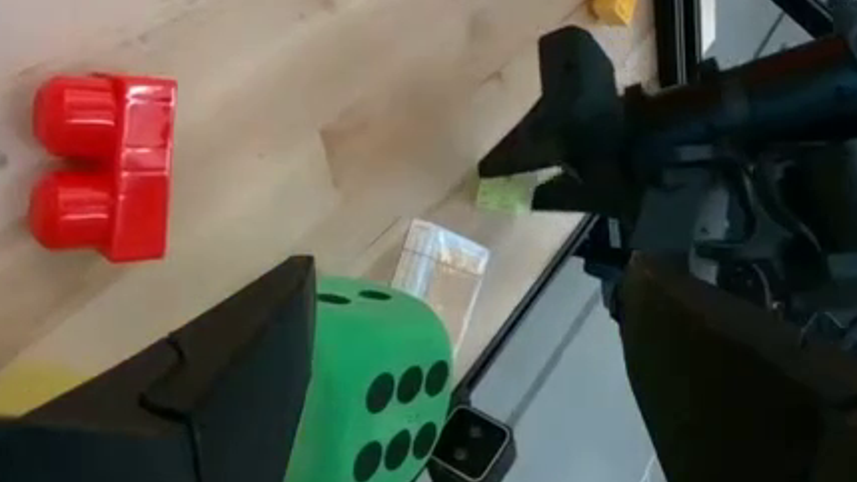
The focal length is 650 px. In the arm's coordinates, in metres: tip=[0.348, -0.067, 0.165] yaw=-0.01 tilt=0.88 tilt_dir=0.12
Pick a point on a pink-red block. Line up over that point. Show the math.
Pink-red block: pixel (106, 165)
Spot straight below the gripper: (66, 149)
Error right in the image ≈ 0.011 m
Error up in the image ≈ -0.007 m
Image right, in the arm's axes = (cos(yaw), sin(yaw)) = (cos(-0.01), sin(-0.01)) = (1.000, -0.010)
Image up, in the arm's axes = (-sin(yaw), cos(yaw)) = (0.010, 1.000)
Move = error right × image right + error up × image up = 0.011 × (1.000, -0.010) + (-0.007) × (0.010, 1.000) = (0.011, -0.007) m
New position = tip + move = (0.348, -0.067) + (0.011, -0.007) = (0.359, -0.074) m
Distance to move = √(0.011² + (-0.007)²) = 0.013 m
Lined up before moving (within 0.02 m)? 0.013 < 0.02, so yes
